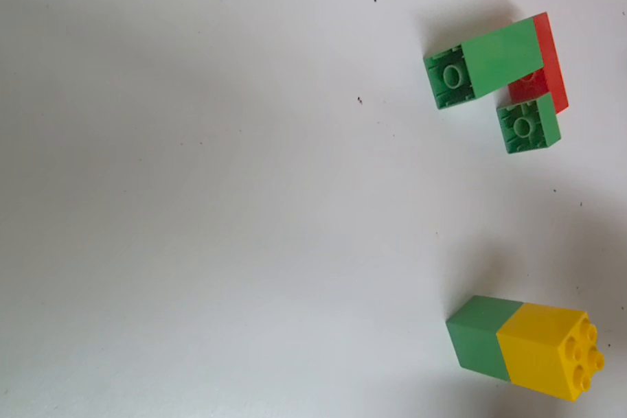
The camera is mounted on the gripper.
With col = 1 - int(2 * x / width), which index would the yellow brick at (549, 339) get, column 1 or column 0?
column 0

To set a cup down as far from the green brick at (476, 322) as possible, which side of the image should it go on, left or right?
left

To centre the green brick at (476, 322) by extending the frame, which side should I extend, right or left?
right

